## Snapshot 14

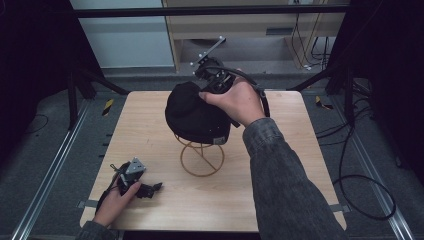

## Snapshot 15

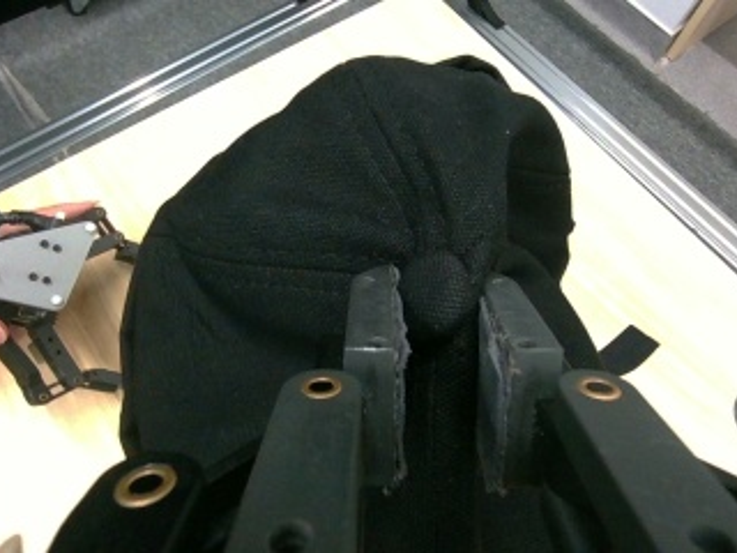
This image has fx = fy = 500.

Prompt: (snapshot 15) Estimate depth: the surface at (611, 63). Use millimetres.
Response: Close to 1344 mm.

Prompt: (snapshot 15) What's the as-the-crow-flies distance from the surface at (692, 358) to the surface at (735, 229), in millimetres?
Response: They're about 876 mm apart.

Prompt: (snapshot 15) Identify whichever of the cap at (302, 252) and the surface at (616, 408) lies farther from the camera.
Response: The cap at (302, 252) is the more distant one.

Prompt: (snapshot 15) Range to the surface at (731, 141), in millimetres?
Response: Approximately 1246 mm.

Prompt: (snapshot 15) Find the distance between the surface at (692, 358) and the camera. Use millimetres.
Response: It's 406 mm away.

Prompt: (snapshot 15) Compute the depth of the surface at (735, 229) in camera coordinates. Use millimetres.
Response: Around 1072 mm.

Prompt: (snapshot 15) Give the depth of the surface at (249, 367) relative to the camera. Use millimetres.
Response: 129 mm or so.

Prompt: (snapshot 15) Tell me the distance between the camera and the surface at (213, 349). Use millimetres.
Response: Estimated at 137 mm.

